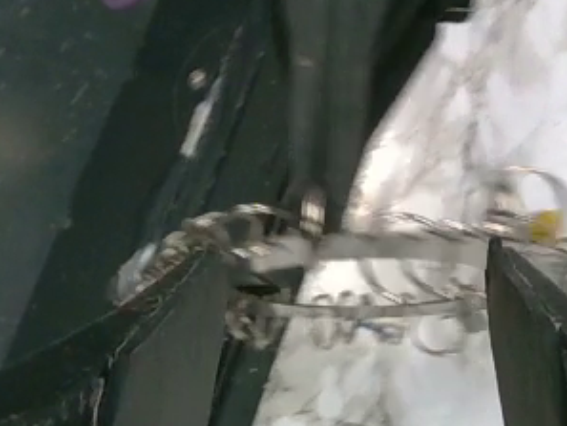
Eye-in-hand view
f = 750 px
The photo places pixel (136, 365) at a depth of 10 cm.
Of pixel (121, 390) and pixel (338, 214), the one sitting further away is pixel (338, 214).
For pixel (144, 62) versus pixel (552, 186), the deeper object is pixel (144, 62).
